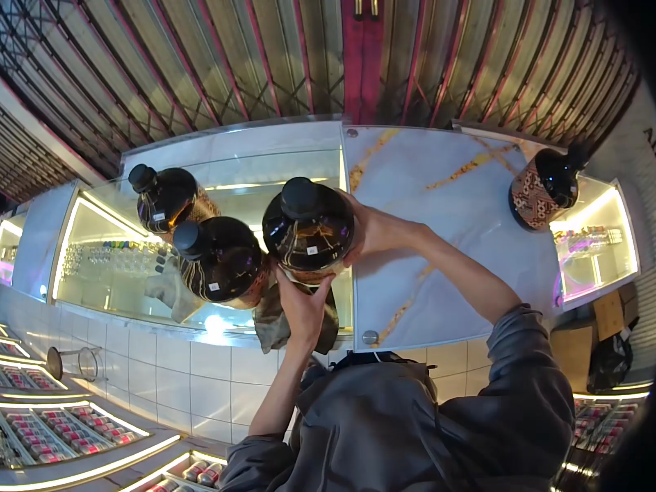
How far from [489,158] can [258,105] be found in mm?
1047

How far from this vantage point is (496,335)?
0.308 metres

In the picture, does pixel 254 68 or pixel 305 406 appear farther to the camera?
pixel 254 68

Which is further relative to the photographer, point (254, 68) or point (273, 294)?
point (254, 68)

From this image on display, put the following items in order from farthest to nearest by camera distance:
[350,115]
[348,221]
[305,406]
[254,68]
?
[350,115]
[254,68]
[305,406]
[348,221]

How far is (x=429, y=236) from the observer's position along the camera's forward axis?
399mm

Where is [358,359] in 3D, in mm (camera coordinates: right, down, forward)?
(78, 265, 549)

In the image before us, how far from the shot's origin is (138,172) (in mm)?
329

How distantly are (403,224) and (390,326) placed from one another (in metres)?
0.195

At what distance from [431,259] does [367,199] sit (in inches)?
8.33

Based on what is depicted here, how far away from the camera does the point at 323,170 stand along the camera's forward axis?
975 mm

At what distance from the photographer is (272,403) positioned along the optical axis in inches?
15.45

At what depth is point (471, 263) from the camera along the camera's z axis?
367mm

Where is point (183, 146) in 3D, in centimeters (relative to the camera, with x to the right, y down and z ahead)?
(-60.4, -42.9, 88.8)

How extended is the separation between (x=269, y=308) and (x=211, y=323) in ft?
6.037

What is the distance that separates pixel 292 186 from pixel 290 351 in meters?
0.282

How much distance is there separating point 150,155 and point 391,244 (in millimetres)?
1106

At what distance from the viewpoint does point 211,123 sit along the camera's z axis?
1127 millimetres

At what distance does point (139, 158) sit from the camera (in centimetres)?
89.4

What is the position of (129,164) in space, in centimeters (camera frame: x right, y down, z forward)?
(-94.9, -40.0, 89.8)

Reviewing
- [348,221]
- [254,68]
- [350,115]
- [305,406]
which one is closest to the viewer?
[348,221]

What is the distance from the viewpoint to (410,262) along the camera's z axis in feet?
1.637
